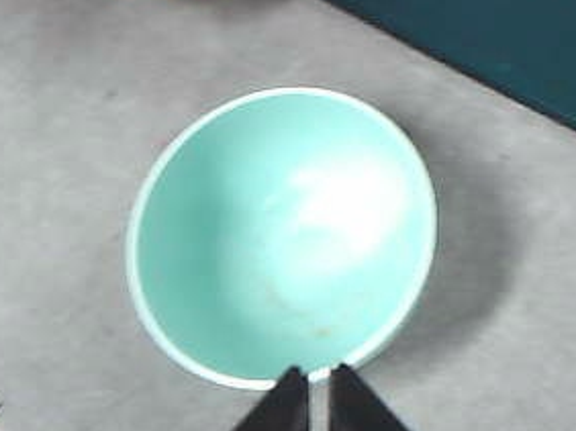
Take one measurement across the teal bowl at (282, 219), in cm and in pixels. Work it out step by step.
Actual size ~ 12.3 cm
Opposite edges: (127, 237), (434, 237)
Apparent size = 434 - 127 = 307 px
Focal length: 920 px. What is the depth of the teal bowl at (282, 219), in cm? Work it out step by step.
Depth = focal length * actual size / apparent size = 920 * 12.3 / 307 = 36.9 cm
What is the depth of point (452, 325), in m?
0.372
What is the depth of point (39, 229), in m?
0.442
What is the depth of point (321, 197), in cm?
40.9
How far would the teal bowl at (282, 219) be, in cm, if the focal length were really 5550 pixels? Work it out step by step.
Depth = focal length * actual size / apparent size = 5550 * 12.3 / 307 = 222.4 cm
